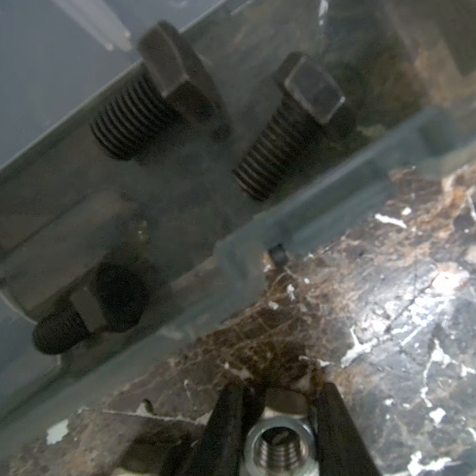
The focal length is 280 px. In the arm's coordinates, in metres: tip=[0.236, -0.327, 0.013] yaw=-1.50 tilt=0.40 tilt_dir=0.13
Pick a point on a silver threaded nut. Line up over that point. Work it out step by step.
Silver threaded nut: at (279, 452)
Where the gripper would land: (276, 403)
Error right in the image ≈ 0.000 m
Error up in the image ≈ -0.011 m
Image right, in the arm's axes = (cos(yaw), sin(yaw)) = (cos(-1.50), sin(-1.50)) = (0.071, -0.997)
Image up, in the arm's axes = (-sin(yaw), cos(yaw)) = (0.997, 0.071)
Move = error right · image right + error up · image up = 0.000 · (0.071, -0.997) + (-0.011) · (0.997, 0.071) = (-0.011, -0.001) m
Goal = tip + move = (0.236, -0.327) + (-0.011, -0.001) = (0.225, -0.328) m
Distance to move = √((-0.011)² + (-0.001)²) = 0.011 m
Lined up before the move (within 0.02 m)? 0.011 < 0.02, so yes
